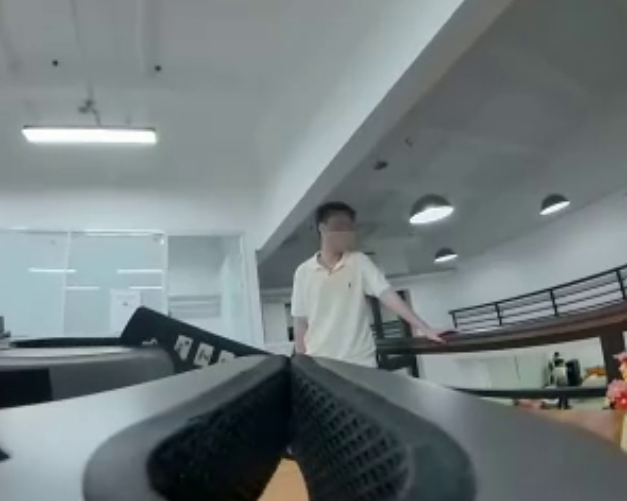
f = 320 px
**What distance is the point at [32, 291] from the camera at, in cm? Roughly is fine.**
Around 310 centimeters

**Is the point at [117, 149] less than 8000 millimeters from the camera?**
Yep

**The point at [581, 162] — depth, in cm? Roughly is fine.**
Around 457 centimeters

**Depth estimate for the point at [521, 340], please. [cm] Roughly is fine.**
Around 103 centimeters

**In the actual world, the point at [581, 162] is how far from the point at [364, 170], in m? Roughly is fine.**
Around 3.88 meters

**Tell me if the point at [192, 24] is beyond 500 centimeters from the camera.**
Nope

